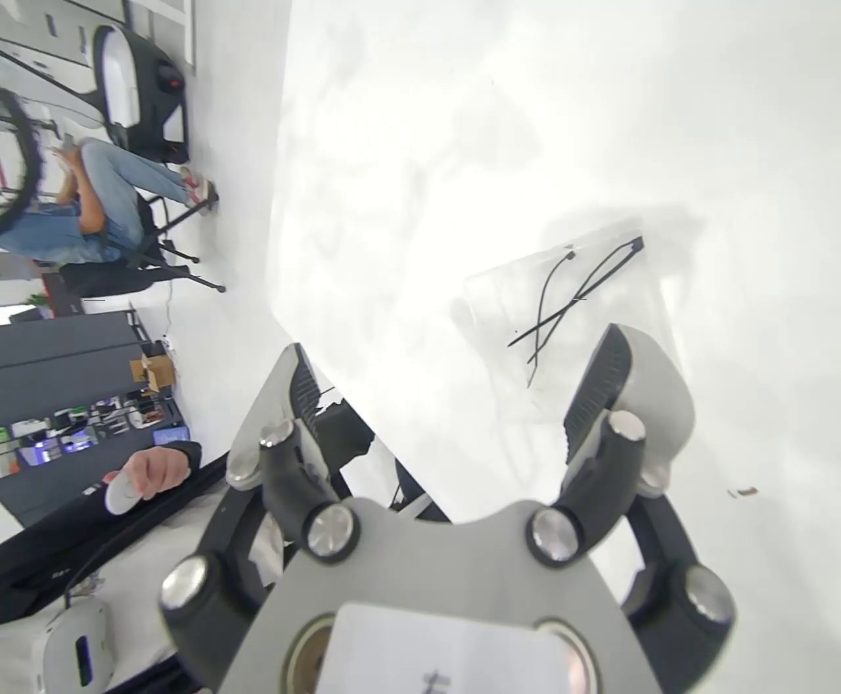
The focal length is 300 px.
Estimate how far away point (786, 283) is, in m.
0.126
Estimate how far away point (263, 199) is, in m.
1.632
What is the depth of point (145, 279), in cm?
178.0
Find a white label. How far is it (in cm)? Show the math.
Pixel: (381, 649)
Edges: (328, 648), (567, 648)
Span in pixels = 567 - 328 = 239 px
True span ≈ 3.8 cm
Distance from the camera = focal length × true span / span in pixels = 300 × 3.8 / 239 = 4.8 cm
